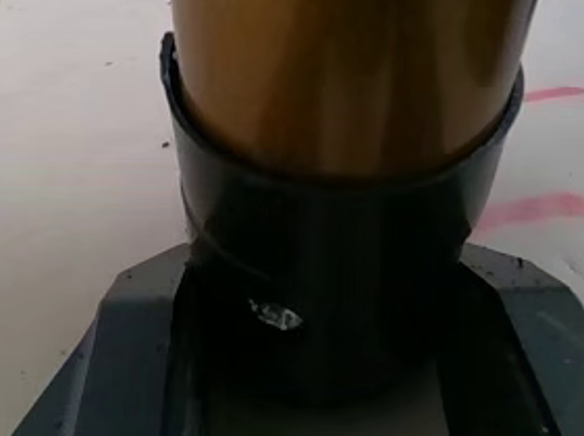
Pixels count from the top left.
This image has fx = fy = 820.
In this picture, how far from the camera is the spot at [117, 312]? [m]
Roughly 0.074 m from the viewpoint.
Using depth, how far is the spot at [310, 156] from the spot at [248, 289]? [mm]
19 mm
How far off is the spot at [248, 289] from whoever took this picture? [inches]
It's about 3.1 in away.
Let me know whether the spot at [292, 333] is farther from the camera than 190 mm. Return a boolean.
false
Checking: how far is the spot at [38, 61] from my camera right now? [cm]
It's 13.6 cm away.
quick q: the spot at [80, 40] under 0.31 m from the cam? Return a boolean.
true
